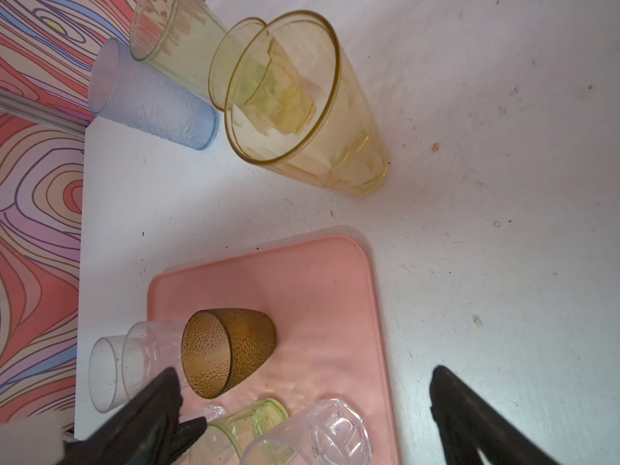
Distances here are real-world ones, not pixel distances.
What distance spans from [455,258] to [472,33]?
0.179m

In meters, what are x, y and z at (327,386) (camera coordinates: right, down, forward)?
(0.017, 0.142, 0.260)

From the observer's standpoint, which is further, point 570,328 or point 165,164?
point 165,164

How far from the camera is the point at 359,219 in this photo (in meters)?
0.263

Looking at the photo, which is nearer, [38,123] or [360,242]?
[360,242]

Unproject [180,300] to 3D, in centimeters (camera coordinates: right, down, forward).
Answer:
(-19.8, 9.7, 39.4)

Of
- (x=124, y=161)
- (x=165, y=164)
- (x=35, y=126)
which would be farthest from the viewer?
(x=35, y=126)

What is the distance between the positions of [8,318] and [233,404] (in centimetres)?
60.8

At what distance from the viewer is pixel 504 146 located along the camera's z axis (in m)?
0.208

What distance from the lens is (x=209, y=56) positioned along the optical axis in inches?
10.41

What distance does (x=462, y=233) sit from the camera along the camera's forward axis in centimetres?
21.7

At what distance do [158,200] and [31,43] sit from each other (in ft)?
1.398

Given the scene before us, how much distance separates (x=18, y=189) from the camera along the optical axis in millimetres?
599

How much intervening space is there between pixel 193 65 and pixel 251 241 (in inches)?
7.46

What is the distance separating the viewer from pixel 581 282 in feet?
0.589

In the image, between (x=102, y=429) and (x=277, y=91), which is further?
(x=277, y=91)

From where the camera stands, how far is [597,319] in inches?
6.87

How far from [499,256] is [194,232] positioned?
0.376 metres

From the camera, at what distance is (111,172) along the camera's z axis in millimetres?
576

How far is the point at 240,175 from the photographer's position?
1.178ft

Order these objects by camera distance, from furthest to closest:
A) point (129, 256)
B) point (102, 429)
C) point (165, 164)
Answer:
point (129, 256) → point (165, 164) → point (102, 429)

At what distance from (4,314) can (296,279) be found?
0.706 meters

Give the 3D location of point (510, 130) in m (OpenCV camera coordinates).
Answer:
(0.154, -0.073, 0.207)
